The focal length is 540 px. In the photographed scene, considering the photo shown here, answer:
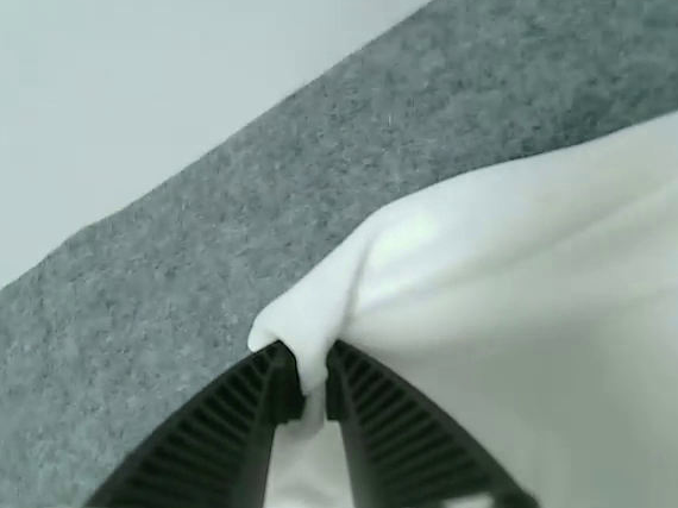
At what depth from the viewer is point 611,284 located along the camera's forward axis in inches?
5.56

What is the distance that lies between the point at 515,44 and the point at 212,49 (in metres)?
0.124

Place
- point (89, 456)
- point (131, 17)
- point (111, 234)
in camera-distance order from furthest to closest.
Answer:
point (111, 234) > point (89, 456) > point (131, 17)

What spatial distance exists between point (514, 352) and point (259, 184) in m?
0.142

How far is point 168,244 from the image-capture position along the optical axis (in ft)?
0.833

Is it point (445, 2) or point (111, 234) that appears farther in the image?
point (111, 234)

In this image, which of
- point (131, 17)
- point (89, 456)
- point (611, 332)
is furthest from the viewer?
point (89, 456)

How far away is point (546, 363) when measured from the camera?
142 millimetres

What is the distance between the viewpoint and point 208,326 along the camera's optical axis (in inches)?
8.96

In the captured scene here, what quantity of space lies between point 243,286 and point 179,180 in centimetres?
7.5

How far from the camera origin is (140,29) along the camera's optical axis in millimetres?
212

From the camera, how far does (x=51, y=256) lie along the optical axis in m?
0.285

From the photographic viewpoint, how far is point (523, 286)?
0.145m

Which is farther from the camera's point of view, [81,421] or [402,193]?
[81,421]

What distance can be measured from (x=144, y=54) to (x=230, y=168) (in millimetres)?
60

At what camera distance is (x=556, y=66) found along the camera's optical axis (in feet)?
0.671

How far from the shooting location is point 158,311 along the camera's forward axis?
241mm

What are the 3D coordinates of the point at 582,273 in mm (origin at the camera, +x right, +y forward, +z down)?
(65, 143, 5)

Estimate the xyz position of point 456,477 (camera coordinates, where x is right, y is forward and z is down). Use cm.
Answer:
(1.8, 8.4, 3.5)

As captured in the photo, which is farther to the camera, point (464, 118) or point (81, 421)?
point (81, 421)

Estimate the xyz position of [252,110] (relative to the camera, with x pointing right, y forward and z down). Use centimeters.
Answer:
(-4.1, 25.6, -6.8)

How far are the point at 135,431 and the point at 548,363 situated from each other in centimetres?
16.8

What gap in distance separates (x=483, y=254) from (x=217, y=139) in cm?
16.3
